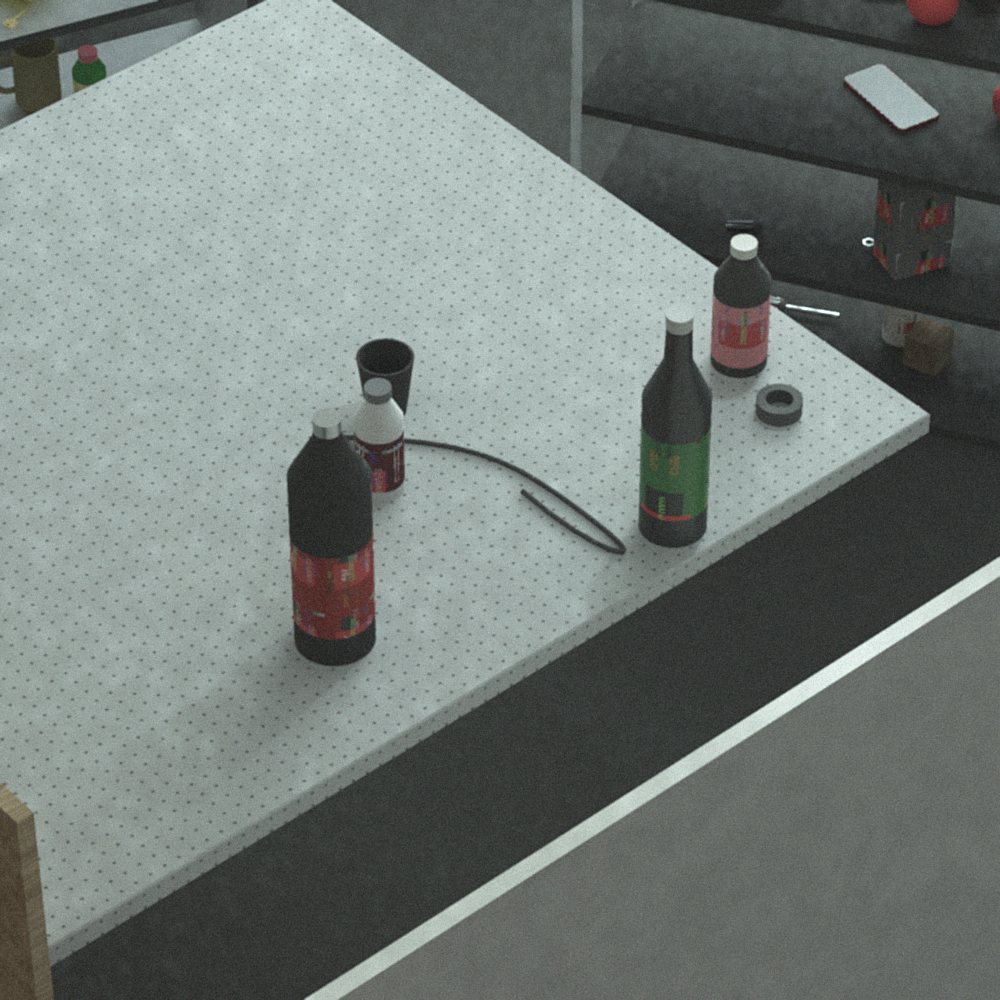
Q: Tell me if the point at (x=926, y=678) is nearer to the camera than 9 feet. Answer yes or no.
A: No.
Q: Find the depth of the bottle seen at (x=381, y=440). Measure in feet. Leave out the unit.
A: 15.2
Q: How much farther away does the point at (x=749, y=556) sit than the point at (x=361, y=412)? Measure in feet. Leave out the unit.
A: 3.6
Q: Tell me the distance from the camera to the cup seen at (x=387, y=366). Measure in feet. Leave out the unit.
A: 15.7
